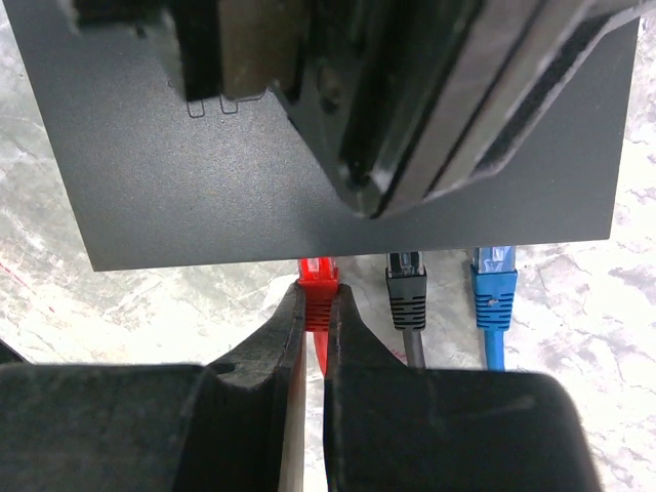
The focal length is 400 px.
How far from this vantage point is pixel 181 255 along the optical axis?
12.6 centimetres

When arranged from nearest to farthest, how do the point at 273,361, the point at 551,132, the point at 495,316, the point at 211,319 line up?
the point at 273,361 < the point at 551,132 < the point at 495,316 < the point at 211,319

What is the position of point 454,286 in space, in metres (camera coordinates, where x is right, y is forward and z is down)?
(0.044, 0.149, 0.016)

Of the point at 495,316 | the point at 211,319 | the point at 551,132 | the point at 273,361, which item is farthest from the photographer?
the point at 211,319

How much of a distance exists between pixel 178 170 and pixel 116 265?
40mm

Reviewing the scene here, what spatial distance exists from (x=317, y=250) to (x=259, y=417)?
7.5cm

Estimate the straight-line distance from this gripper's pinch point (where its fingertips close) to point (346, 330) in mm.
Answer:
53

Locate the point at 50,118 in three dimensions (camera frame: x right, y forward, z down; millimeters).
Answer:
(-82, 114, -36)

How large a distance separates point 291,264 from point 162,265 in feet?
0.149

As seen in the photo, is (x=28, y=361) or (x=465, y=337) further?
(x=28, y=361)

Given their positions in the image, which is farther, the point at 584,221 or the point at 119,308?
the point at 119,308

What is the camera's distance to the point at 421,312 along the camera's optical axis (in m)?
0.138

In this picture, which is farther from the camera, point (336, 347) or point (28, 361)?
point (28, 361)

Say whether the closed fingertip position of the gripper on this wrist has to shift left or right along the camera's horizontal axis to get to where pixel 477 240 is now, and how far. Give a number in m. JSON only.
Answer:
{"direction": "right", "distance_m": 0.047}

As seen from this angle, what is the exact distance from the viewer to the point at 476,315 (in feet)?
0.499

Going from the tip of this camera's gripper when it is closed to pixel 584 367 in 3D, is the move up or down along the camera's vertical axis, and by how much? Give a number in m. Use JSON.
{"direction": "down", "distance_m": 0.030}

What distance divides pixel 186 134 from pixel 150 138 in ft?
0.035

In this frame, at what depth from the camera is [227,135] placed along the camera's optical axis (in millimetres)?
112

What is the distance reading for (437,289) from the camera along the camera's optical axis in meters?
0.150

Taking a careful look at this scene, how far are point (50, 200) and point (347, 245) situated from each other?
0.118 meters

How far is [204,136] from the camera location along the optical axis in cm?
11.3

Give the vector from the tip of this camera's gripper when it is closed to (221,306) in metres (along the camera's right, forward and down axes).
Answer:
(-0.040, 0.012, 0.007)

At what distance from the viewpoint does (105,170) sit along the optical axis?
118 millimetres

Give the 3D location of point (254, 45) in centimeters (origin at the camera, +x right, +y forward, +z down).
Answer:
(-0.7, 3.4, -1.7)

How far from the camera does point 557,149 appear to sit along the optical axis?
106 millimetres

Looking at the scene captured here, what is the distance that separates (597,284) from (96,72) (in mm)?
174

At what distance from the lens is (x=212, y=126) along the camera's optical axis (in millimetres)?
112
